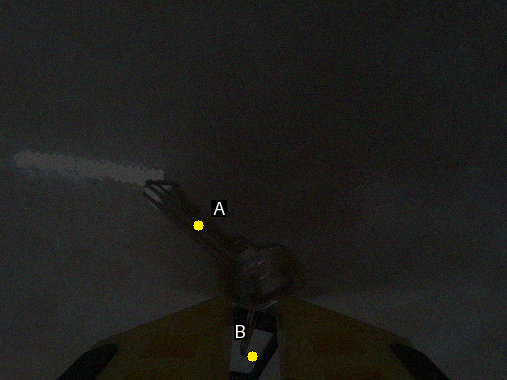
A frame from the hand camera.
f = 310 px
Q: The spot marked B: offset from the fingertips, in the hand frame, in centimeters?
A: Left by 0.1 centimetres; down by 3.2 centimetres; forward by 0.8 centimetres.
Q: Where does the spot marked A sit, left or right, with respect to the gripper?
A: Left.
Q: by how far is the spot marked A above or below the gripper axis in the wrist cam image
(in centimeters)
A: Up by 2.8 centimetres.
